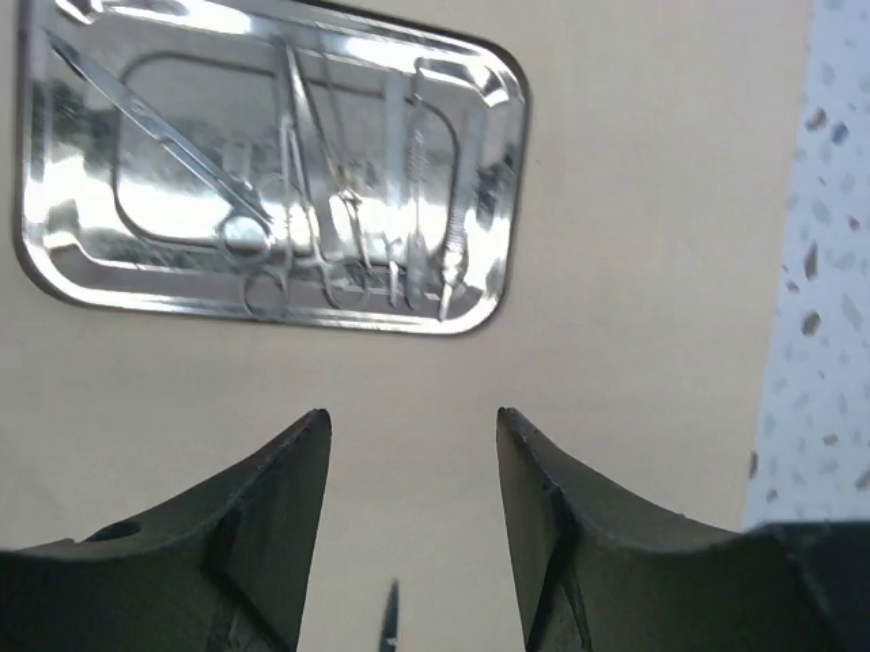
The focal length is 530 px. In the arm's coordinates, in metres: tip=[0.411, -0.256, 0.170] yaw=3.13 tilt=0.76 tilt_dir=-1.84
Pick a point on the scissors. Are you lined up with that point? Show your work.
Scissors: pixel (131, 105)
Going straight down, the gripper lands at: (360, 344)
Offset right in the picture ≈ -0.108 m
Offset up in the picture ≈ 0.121 m
Picture right, in the arm's axes = (cos(yaw), sin(yaw)) = (cos(3.13), sin(3.13)) = (-1.000, 0.012)
Picture up, in the arm's axes = (-sin(yaw), cos(yaw)) = (-0.012, -1.000)
Move = offset right × picture right + offset up × picture up = -0.108 × (-1.000, 0.012) + 0.121 × (-0.012, -1.000) = (0.107, -0.122) m
Goal = tip + move = (0.411, -0.256) + (0.107, -0.122) = (0.518, -0.378) m
Distance to move = √(0.107² + (-0.122)²) = 0.162 m
Lined up (within 0.02 m)? 0.162 ≥ 0.02, so no
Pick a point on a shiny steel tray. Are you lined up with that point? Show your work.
Shiny steel tray: pixel (267, 159)
Going straight down, the gripper lands at: (360, 344)
Offset right in the picture ≈ -0.046 m
Offset up in the picture ≈ 0.098 m
Picture right, in the arm's axes = (cos(yaw), sin(yaw)) = (cos(3.13), sin(3.13)) = (-1.000, 0.012)
Picture up, in the arm's axes = (-sin(yaw), cos(yaw)) = (-0.012, -1.000)
Move = offset right × picture right + offset up × picture up = -0.046 × (-1.000, 0.012) + 0.098 × (-0.012, -1.000) = (0.045, -0.099) m
Goal = tip + move = (0.411, -0.256) + (0.045, -0.099) = (0.456, -0.355) m
Distance to move = √(0.045² + (-0.099)²) = 0.109 m
Lined up (within 0.02 m)? 0.109 ≥ 0.02, so no
